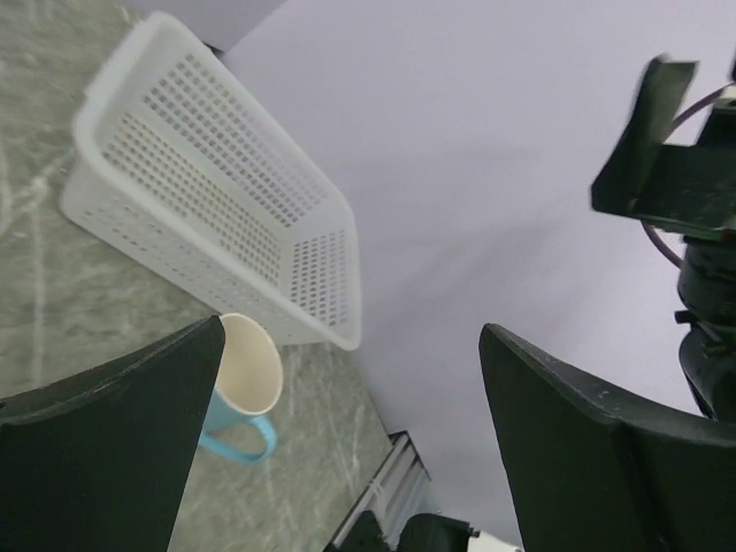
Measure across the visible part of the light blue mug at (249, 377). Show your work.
Physical size: about 11.0 cm
Opposite edges: (234, 460), (259, 325)
Apparent size = sqrt((259 - 234)^2 + (460 - 325)^2) = 137 px
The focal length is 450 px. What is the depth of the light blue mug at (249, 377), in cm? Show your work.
Distance from the camera = focal length * physical size / apparent size = 450 * 11.0 / 137 = 36.1 cm
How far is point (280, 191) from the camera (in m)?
0.621
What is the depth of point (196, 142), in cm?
54.9
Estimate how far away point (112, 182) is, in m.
0.309
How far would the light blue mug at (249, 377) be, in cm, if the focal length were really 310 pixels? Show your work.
Distance from the camera = focal length * physical size / apparent size = 310 * 11.0 / 137 = 24.9 cm
